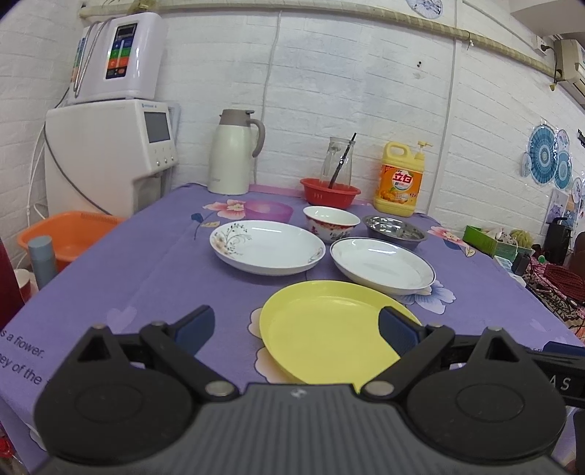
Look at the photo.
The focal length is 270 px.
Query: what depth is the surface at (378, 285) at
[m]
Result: Estimated at 0.346 metres.
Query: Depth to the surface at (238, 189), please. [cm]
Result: 79.3 centimetres from the camera.
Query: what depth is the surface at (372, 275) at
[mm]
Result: Depth: 420 millimetres.
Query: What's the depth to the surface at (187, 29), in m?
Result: Somewhere near 0.672 metres.
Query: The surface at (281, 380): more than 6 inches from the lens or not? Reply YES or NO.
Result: YES
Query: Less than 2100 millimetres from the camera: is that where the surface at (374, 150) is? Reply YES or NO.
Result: YES
